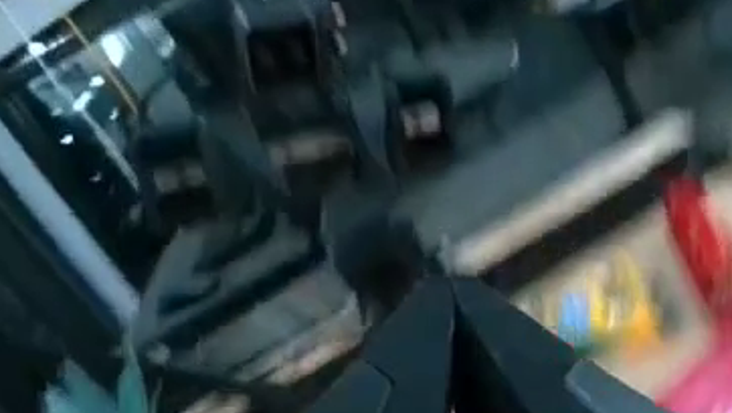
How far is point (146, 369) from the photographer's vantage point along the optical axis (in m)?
0.647

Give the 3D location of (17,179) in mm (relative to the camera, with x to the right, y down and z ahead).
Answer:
(-1700, -134, 3246)

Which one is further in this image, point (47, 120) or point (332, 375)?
point (47, 120)

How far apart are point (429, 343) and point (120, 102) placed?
372.8 centimetres

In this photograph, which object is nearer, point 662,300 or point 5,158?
point 662,300

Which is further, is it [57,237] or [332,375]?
[57,237]

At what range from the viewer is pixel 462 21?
347.9cm

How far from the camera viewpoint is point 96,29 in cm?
340.5

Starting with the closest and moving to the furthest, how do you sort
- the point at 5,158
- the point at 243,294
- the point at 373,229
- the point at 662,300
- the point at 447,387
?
the point at 447,387, the point at 662,300, the point at 373,229, the point at 243,294, the point at 5,158

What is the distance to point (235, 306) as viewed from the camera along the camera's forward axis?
103.4 centimetres

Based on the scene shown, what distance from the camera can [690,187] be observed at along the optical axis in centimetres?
60.1

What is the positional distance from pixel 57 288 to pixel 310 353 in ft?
9.033

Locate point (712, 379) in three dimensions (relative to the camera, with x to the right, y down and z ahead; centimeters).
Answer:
(23.9, 11.9, 44.2)

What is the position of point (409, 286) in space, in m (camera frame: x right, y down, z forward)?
(0.045, 0.082, 0.674)

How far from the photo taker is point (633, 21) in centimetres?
344.0

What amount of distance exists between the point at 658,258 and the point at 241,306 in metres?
0.647

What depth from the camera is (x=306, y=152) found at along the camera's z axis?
37.3cm

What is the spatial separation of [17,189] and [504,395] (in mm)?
3582

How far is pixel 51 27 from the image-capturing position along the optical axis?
3345 millimetres

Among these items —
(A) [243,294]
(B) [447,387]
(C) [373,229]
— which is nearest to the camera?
(B) [447,387]

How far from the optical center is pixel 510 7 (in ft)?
11.438

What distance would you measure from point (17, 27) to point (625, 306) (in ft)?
11.614

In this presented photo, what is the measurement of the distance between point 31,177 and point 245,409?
3038mm
